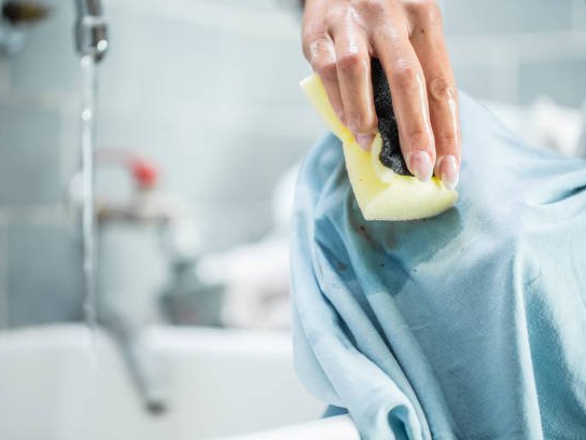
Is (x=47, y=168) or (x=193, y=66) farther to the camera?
(x=193, y=66)

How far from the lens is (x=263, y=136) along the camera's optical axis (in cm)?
134

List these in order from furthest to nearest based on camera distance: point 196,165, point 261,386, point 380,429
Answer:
point 196,165 → point 261,386 → point 380,429

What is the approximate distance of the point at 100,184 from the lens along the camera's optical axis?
40.3 inches

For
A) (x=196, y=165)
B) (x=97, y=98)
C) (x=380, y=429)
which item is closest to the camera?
(x=380, y=429)

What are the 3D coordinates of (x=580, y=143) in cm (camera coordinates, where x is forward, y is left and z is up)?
(61, -28, 7)

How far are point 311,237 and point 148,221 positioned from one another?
0.56 metres

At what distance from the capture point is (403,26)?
1.26 ft

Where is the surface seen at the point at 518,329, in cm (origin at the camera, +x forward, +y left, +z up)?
(35, -13, -6)

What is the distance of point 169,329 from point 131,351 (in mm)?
74

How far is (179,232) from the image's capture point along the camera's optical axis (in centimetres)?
100

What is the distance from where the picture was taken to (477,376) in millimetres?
374

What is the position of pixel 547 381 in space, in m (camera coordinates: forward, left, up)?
(0.37, -0.15, -0.10)

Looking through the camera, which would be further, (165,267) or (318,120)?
(318,120)

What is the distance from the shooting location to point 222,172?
127cm

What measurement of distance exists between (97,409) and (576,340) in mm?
645

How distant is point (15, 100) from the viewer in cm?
91

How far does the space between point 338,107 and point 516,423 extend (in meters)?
0.21

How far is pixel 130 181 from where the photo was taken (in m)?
1.05

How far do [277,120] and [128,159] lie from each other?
17.0 inches

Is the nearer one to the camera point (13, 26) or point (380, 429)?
point (380, 429)

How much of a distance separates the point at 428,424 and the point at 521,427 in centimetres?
5

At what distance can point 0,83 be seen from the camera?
0.88m
